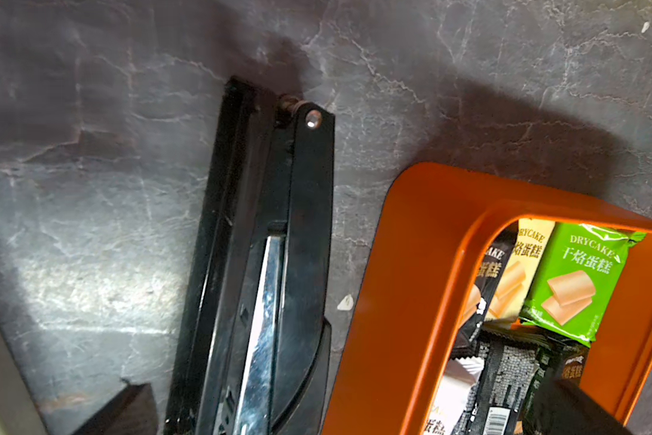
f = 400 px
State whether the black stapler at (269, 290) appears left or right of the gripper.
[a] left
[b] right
a
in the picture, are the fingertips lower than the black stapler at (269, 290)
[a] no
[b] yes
b
